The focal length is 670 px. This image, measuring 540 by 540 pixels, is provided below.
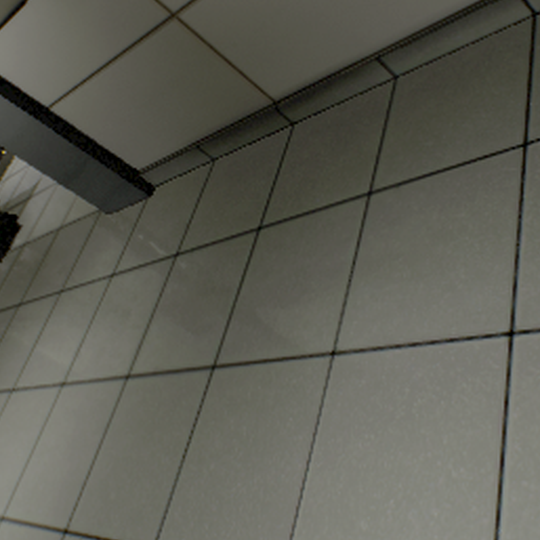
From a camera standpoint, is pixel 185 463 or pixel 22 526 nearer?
pixel 185 463

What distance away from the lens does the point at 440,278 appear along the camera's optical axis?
1.59 metres

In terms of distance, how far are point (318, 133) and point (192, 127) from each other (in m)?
0.64

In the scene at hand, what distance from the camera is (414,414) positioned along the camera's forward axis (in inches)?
57.7

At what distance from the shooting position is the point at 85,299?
3.15m

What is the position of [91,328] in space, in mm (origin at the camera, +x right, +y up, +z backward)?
(-742, -222, -2930)

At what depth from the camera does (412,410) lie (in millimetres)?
1477

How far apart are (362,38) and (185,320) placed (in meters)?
1.12

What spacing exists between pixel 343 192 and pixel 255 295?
16.7 inches

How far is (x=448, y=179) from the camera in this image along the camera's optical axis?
5.69 feet

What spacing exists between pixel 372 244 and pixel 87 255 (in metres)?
1.99

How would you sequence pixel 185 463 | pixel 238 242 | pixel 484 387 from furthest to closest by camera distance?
1. pixel 238 242
2. pixel 185 463
3. pixel 484 387

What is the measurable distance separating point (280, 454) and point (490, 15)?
1328mm

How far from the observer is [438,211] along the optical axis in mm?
1708

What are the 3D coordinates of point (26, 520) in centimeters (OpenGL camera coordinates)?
(-83, -83, -250)

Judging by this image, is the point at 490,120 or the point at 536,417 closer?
the point at 536,417

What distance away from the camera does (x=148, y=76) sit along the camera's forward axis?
2.54 meters

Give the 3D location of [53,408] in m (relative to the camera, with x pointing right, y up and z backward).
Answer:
(-0.84, -0.52, -2.80)

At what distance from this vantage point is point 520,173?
5.12 feet

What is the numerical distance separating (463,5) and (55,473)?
207 centimetres

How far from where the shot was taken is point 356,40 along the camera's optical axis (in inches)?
82.1

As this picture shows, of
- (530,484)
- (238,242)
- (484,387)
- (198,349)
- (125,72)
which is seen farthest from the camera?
(125,72)

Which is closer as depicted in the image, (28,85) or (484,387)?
(484,387)
